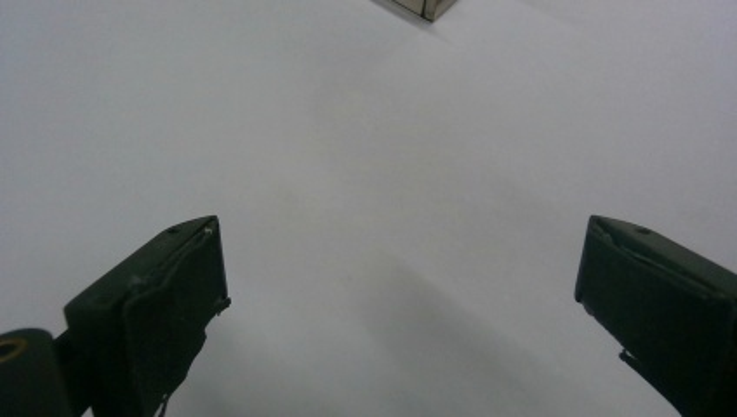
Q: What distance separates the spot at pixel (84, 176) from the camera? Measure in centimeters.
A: Looks like 16.2 centimeters.
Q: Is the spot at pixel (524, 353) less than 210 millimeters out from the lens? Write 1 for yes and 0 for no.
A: 1
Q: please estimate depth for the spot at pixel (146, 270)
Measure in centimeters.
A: I'd estimate 6.6 centimeters.
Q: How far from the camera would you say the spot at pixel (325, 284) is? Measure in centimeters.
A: Around 14.8 centimeters.
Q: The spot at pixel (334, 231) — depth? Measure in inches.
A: That's 6.2 inches.
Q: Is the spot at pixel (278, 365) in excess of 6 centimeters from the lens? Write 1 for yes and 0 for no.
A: 1
